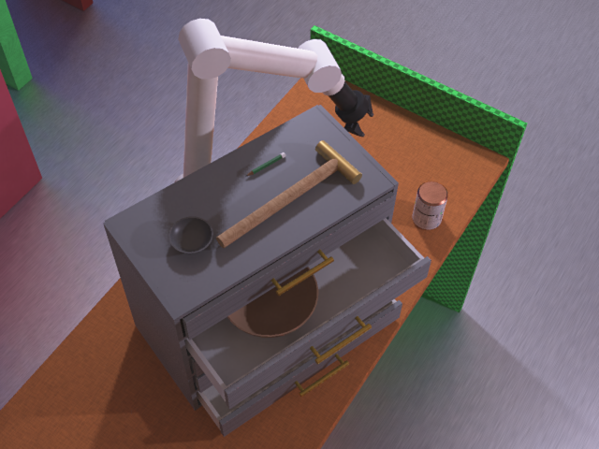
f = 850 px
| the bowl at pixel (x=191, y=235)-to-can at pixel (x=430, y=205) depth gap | 0.44 meters |
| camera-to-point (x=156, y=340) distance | 1.80 meters |
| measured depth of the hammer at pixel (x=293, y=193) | 1.63 meters |
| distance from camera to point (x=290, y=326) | 1.65 meters |
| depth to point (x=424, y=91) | 2.25 meters |
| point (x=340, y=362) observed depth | 1.86 meters |
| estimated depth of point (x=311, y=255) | 1.63 meters |
